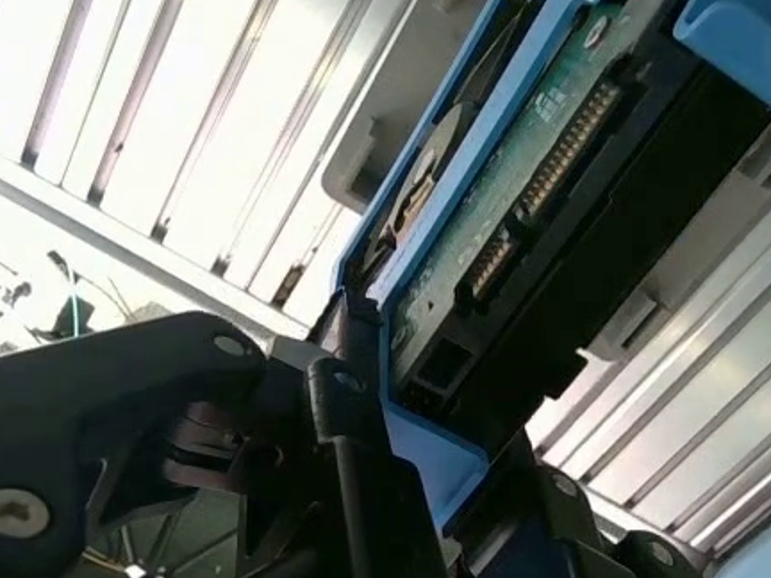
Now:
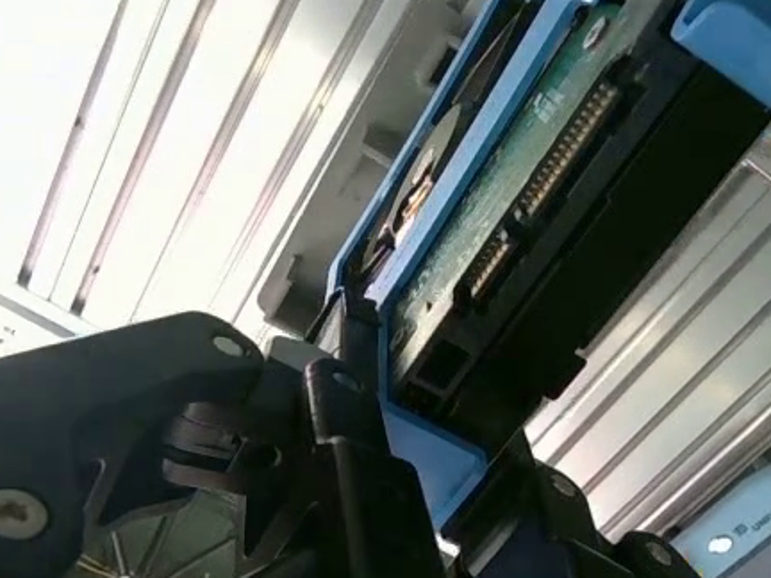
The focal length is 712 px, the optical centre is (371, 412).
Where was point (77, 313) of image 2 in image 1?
[95, 203]
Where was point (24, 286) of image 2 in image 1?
[29, 168]
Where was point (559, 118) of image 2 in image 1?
moved
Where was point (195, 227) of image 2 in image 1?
[246, 84]
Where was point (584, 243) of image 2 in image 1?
moved
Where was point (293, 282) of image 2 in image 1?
[370, 154]
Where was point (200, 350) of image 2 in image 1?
on the gripper
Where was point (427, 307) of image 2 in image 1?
moved
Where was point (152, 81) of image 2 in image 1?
out of view
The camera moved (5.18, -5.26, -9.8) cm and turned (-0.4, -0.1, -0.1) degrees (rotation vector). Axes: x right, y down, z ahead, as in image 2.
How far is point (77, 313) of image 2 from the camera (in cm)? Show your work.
Match in image 1: (95, 203)
Lens distortion: small
Without the rotation = (95, 203) rotated by (0.4, 0.1, 0.1) degrees = (96, 197)
Parallax in y = 197 − 313 = -116 px
Pixels from centre = 197 − 412 = -215 px
Depth = (focal length × move down − pixels from centre × move ahead) / parallax = (712 × (-5.26) − (-215) × (-9.8)) / (-116) = (-3745.12 − 2107) / (-116) = -5852.12 / (-116) = 50.4 cm
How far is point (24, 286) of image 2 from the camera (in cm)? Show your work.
Match in image 1: (29, 168)
Lens distortion: small
Without the rotation = (29, 168) rotated by (0.4, 0.1, 0.1) degrees = (30, 162)
Parallax in y = 162 − 286 = -124 px
Pixels from centre = 162 − 412 = -250 px
Depth = (focal length × move down − pixels from centre × move ahead) / parallax = (712 × (-5.26) − (-250) × (-9.8)) / (-124) = (-3745.12 − 2450) / (-124) = -6195.12 / (-124) = 50.0 cm
